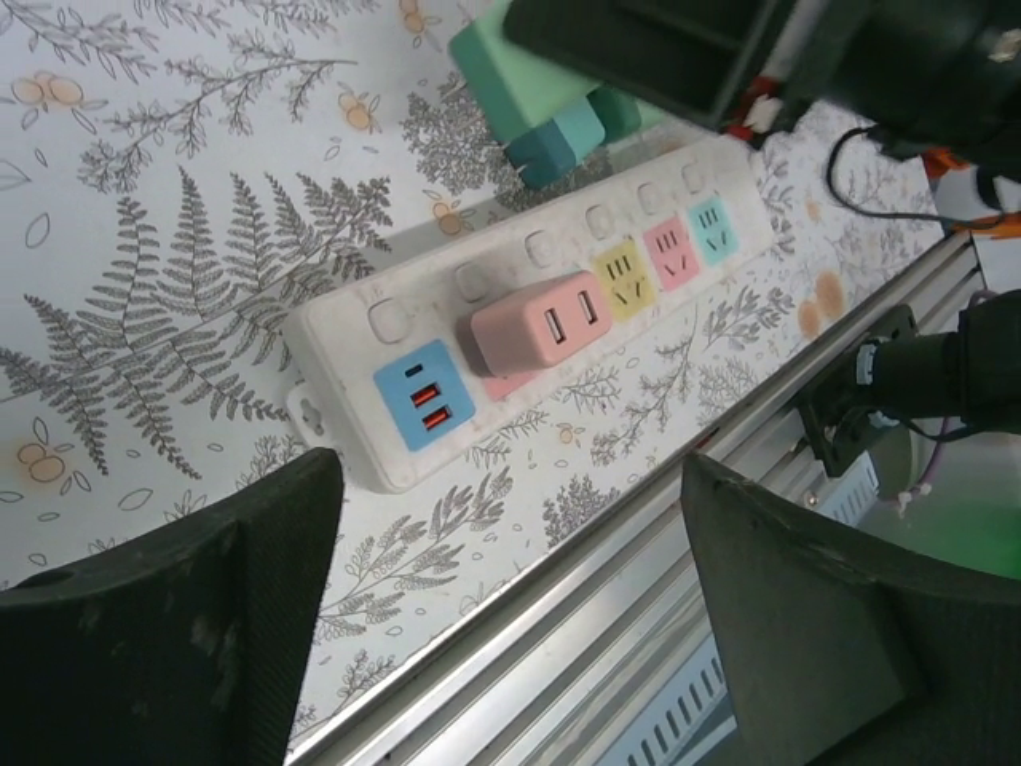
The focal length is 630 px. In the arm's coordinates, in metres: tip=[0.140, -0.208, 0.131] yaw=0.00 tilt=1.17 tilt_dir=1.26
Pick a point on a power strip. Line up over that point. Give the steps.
Power strip: pixel (461, 289)
Spot straight below the gripper: (332, 480)
Gap right in the picture ≈ 0.037 m
Gap up in the picture ≈ 0.076 m
Picture right, in the arm's axes = (cos(yaw), sin(yaw)) = (cos(0.00), sin(0.00)) = (1.000, 0.000)
Picture up, in the arm's axes = (-sin(yaw), cos(yaw)) = (0.000, 1.000)
Move = gap right × picture right + gap up × picture up = 0.037 × (1.000, 0.000) + 0.076 × (0.000, 1.000) = (0.037, 0.076) m
Target = tip + move = (0.140, -0.208) + (0.037, 0.076) = (0.177, -0.132) m
Distance to move = √(0.037² + 0.076²) = 0.085 m
Already lined up (within 0.02 m)? 0.085 ≥ 0.02, so no
